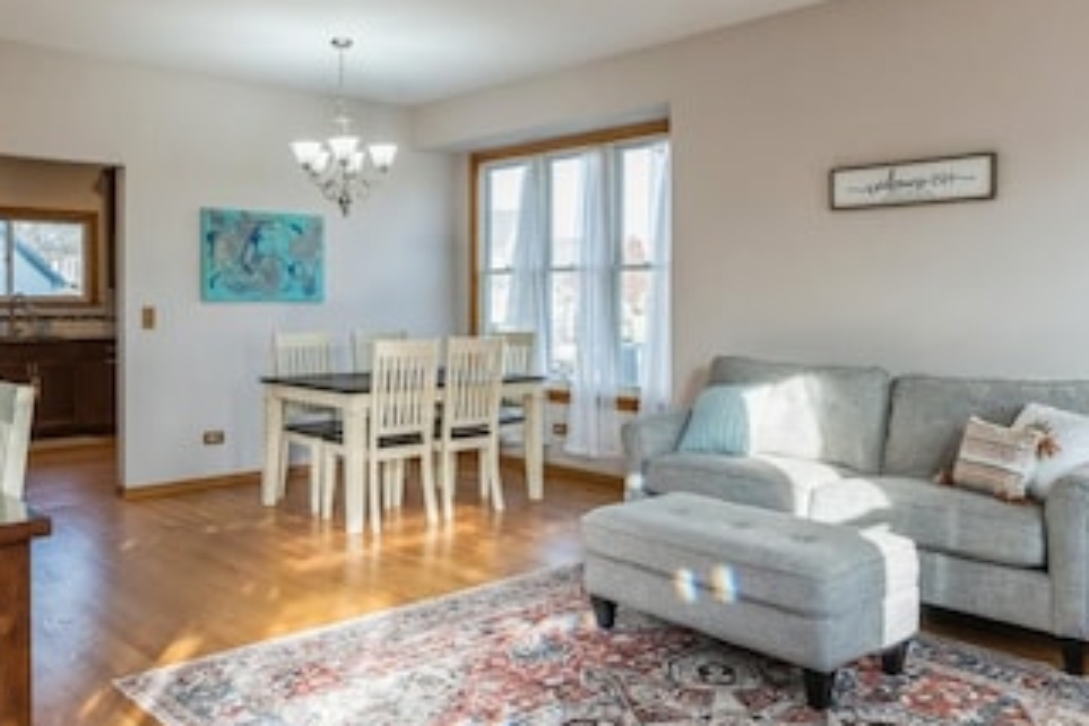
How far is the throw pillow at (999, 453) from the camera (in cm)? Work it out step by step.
Edges: (957, 444), (1037, 469)
Real size: about 29.7 cm
Apparent size = sqrt((1037 - 957)^2 + (469 - 444)^2) = 84 px
Focal length: about 980 px
Distance = focal length * real size / apparent size = 980 * 29.7 / 84 = 346.5 cm
